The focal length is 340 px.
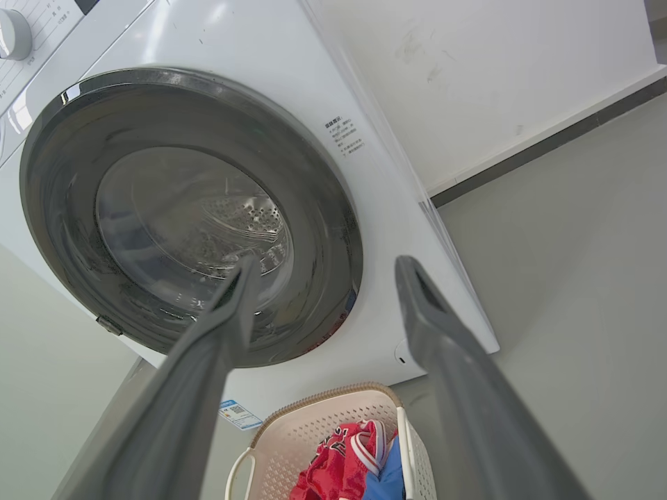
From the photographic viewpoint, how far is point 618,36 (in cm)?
83.4

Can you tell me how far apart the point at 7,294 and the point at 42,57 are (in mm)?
1107

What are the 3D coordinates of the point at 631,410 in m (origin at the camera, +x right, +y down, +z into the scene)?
(0.414, 0.223, 0.474)

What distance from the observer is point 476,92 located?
922mm

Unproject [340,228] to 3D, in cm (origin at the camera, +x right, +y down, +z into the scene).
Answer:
(0.7, -2.8, 42.9)

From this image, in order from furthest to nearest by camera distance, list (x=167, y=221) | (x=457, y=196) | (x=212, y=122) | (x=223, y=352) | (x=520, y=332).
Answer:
(x=457, y=196)
(x=520, y=332)
(x=167, y=221)
(x=212, y=122)
(x=223, y=352)

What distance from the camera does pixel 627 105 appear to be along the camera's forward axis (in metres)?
0.920

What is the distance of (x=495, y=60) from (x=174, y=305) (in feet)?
3.118

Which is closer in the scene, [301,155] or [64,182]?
[301,155]

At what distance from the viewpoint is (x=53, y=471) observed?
1014mm

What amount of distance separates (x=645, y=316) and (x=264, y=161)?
2.096 ft

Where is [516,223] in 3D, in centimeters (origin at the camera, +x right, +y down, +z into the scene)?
(45.8, -6.8, 87.5)

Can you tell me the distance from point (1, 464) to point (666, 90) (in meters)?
2.139

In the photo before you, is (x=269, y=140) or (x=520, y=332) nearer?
(x=269, y=140)

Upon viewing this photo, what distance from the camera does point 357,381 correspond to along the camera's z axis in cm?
67.9

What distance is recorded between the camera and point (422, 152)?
1.021 metres

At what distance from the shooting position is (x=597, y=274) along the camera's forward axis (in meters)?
0.653

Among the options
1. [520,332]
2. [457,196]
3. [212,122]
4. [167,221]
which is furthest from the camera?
[457,196]

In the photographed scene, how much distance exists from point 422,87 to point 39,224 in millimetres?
897

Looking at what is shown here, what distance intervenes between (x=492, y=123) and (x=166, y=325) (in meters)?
0.958

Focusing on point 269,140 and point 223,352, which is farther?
point 269,140

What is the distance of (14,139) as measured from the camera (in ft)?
1.409

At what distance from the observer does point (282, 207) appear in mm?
443
